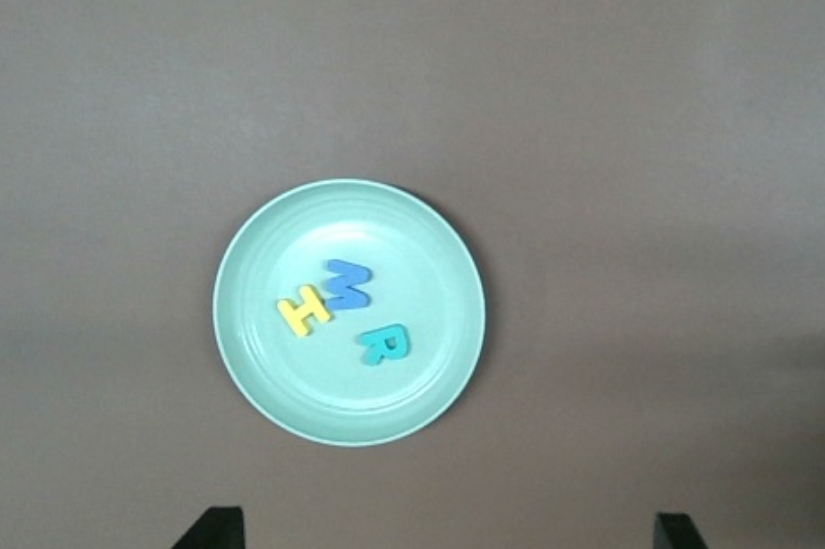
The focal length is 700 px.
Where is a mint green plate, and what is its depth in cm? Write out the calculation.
Position in the image: (312, 383)
Edges: (213, 312), (484, 312)
Apparent span = 484 − 213 = 271 px
Physical span ≈ 19.9 cm
Depth = focal length × physical span / apparent span = 700 × 19.9 / 271 = 51.4 cm
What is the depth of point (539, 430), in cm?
54.9
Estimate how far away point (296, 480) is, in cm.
55.2
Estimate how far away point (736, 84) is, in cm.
51.4
